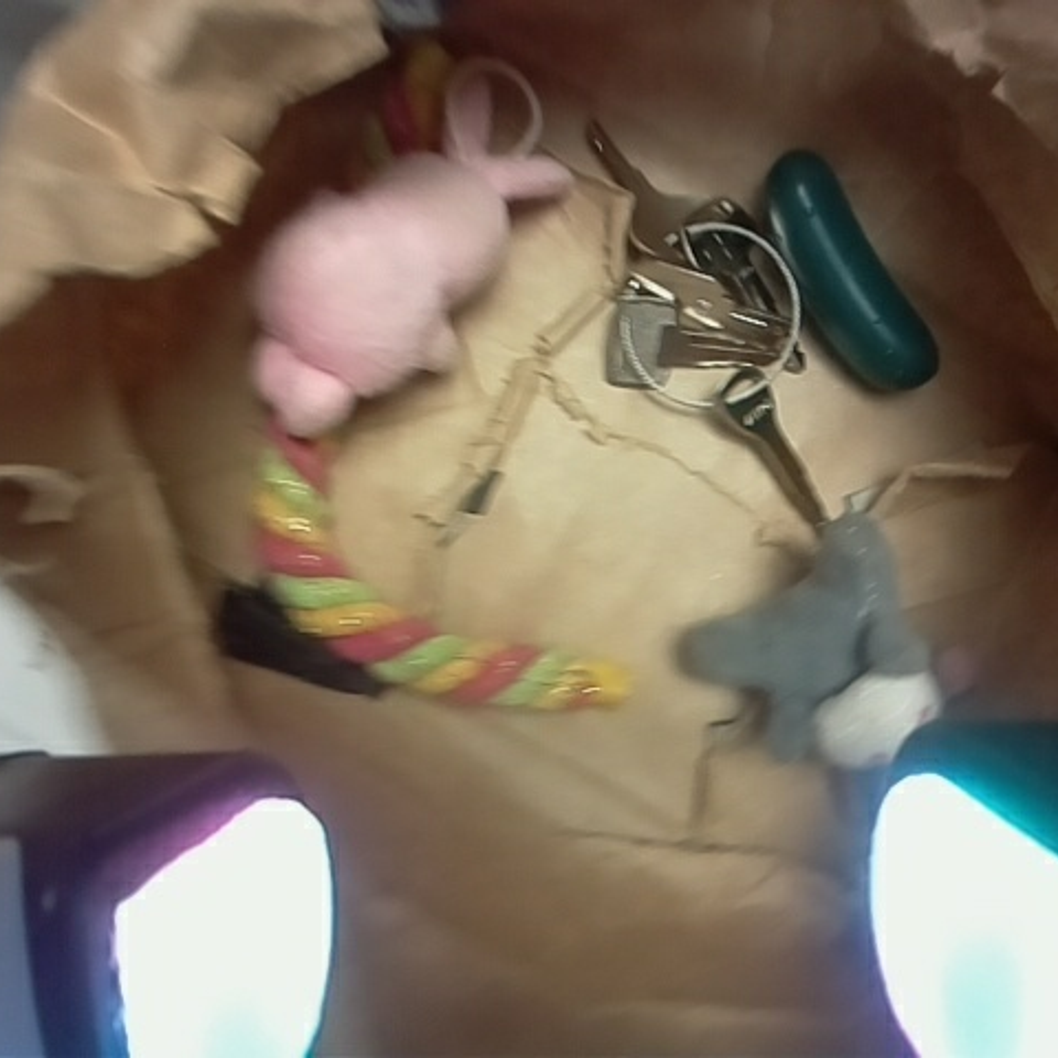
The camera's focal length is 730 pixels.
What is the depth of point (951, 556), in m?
0.218
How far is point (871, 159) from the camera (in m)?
0.190
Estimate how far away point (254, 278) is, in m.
0.161
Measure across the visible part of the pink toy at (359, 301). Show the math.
True size ≈ 8.9 cm
Edges: (260, 391), (522, 155)
Size in pixels = √((522 - 260)² + (391 - 155)²) = 353 px
